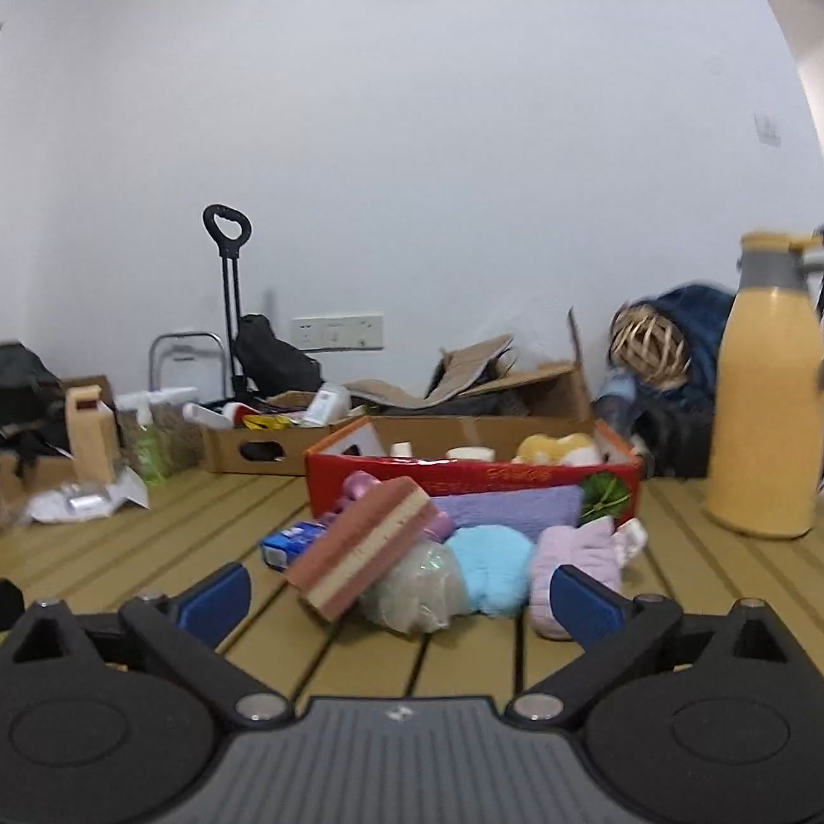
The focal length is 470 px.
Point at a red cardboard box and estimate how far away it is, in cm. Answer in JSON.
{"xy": [427, 438], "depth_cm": 66.1}
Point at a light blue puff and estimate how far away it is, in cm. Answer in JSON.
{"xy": [494, 556], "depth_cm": 32.5}
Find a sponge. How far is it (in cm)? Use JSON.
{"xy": [374, 533], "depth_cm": 28.0}
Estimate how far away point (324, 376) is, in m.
1.244
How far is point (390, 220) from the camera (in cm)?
110.6
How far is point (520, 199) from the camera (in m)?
1.030
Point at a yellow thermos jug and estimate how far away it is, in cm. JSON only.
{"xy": [776, 362], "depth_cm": 33.9}
